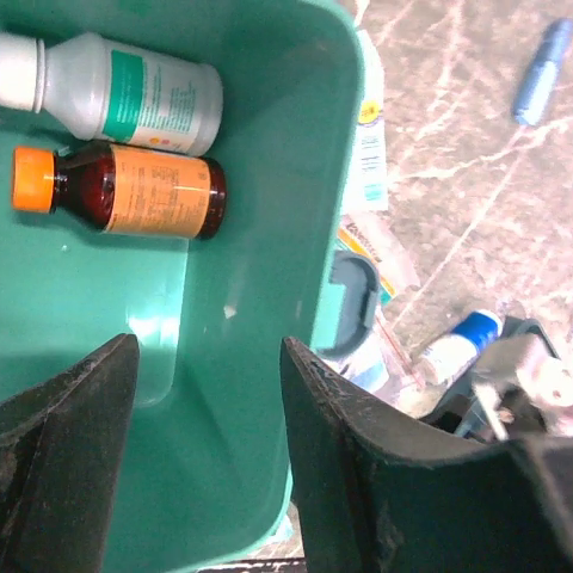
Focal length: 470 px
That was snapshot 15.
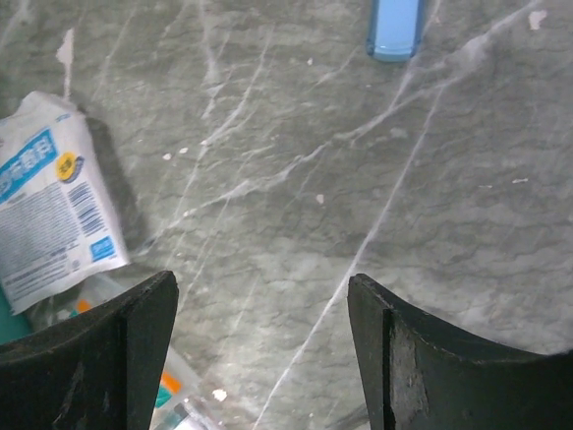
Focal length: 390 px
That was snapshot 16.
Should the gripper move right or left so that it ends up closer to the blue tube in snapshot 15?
Right.

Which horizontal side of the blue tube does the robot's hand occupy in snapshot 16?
Left.

